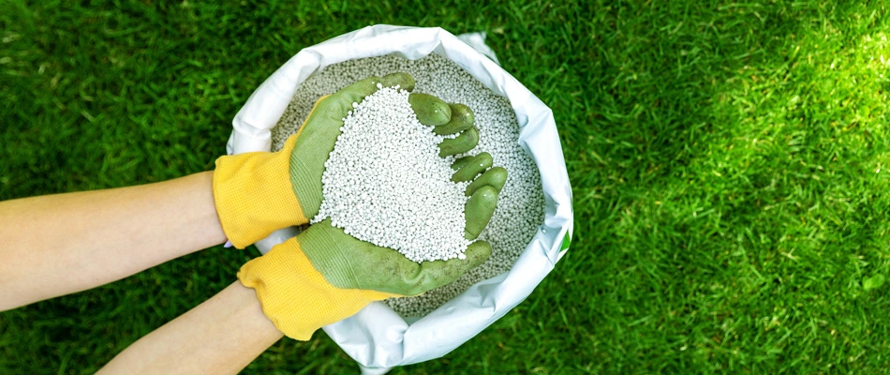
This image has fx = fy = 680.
The object referred to as the yellow glove cuff near (300, 292) is roughly 12.6 cm long.
The real-world width of the ribbed knit cuff near (255, 196) is close to 7.0 cm.
